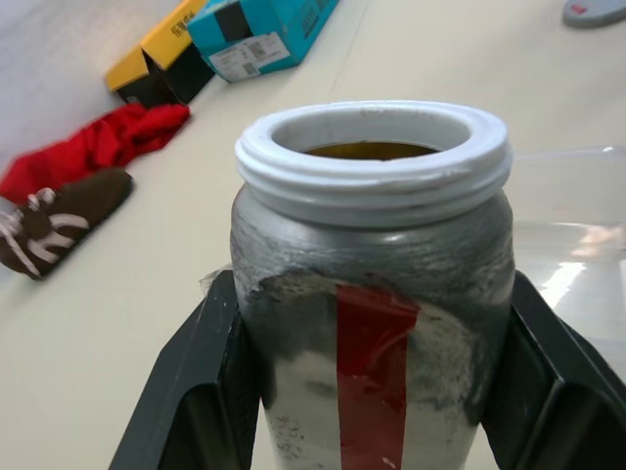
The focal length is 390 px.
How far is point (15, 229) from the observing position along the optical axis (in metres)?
0.53

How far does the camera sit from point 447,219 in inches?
2.13

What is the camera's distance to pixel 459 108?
66 mm

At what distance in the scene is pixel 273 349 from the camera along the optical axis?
2.56 inches

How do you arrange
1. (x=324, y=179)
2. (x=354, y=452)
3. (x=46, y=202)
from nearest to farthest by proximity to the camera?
(x=324, y=179) → (x=354, y=452) → (x=46, y=202)

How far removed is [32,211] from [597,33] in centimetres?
67.6

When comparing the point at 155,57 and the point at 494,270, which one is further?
the point at 155,57

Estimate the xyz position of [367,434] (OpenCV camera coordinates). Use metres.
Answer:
(0.010, 0.036, 0.069)

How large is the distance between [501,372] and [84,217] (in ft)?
1.99

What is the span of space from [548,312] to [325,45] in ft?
1.92

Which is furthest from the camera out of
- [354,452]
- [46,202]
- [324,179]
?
[46,202]

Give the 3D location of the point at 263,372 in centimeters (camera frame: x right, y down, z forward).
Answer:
(-0.9, 2.5, 7.1)

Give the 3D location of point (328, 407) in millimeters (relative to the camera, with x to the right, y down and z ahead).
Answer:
(3, 30, 67)

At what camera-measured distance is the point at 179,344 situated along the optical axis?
0.209ft

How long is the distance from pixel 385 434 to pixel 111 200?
23.51 inches

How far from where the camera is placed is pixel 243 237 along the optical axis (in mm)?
62

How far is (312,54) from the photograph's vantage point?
1.882 ft

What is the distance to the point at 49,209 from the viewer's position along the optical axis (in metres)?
0.54

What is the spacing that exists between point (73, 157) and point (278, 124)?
71.7 centimetres

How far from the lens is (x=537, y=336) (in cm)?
6.1

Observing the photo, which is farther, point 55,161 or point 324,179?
point 55,161

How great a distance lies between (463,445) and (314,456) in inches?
1.14

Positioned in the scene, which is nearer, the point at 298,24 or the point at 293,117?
the point at 293,117
